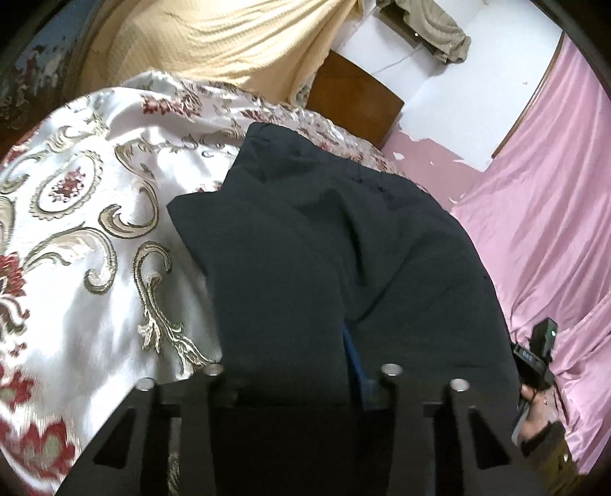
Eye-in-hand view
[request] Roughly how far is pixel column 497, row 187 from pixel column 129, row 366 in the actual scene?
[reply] 114.8 cm or so.
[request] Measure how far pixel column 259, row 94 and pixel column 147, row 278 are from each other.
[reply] Somewhere around 115.2 cm.
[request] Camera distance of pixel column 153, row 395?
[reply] That's 6.0 cm.
